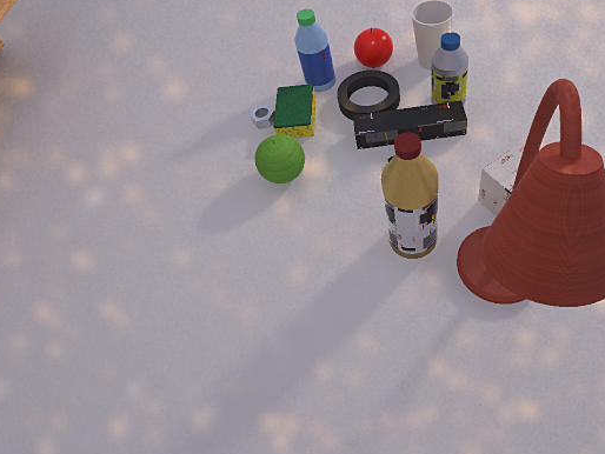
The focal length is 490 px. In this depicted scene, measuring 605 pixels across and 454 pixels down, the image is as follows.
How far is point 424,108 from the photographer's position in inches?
30.98

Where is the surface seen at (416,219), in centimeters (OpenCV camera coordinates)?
(14.2, -1.0, 60.2)

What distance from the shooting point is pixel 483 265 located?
0.638 metres

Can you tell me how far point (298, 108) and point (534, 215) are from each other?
0.588m

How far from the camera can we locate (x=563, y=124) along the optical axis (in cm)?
30.4

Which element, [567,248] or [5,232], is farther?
[5,232]

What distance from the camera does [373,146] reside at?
80.8cm

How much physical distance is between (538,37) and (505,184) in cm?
43.1

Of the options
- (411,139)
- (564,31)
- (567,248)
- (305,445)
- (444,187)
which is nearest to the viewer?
(567,248)

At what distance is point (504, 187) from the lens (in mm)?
628

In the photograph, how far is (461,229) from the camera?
2.275 feet

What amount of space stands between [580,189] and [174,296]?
1.902 ft

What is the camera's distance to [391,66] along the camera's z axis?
91.1 centimetres

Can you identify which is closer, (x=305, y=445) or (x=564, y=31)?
(x=305, y=445)

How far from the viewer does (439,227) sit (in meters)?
0.703

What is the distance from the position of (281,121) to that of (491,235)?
53.8 centimetres

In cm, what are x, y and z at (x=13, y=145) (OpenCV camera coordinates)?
(-54.0, -15.7, 99.6)
